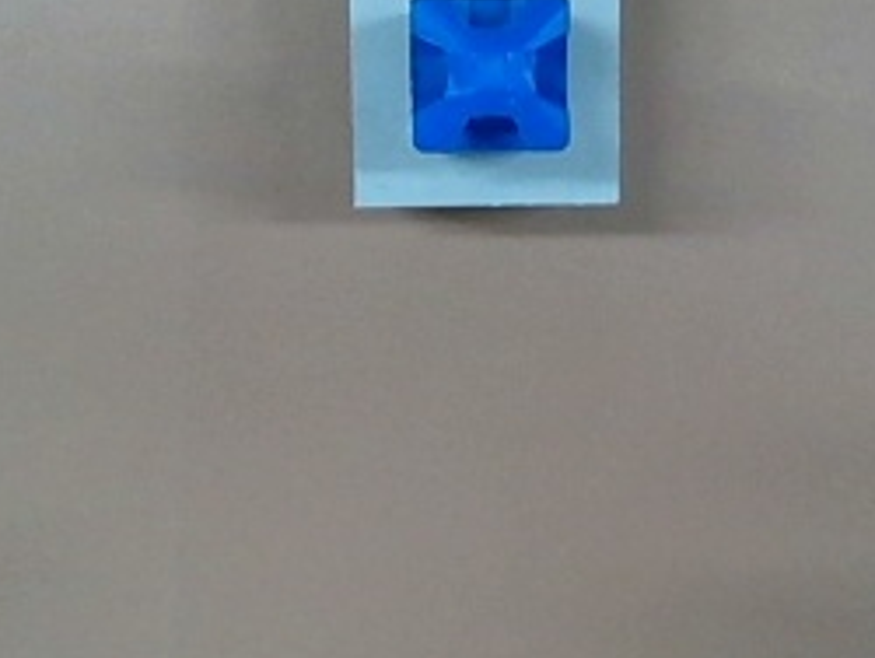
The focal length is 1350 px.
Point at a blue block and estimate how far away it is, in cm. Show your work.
Position in the image: (484, 71)
Edge pixels: (411, 73), (568, 73)
Apparent size = 568 - 411 = 157 px
Actual size: about 5.1 cm
Depth = focal length * actual size / apparent size = 1350 * 5.1 / 157 = 43.9 cm
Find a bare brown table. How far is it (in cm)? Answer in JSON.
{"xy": [379, 621], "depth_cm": 56.9}
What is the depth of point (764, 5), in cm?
52.8
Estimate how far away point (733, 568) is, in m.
0.564
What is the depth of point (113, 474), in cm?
56.1
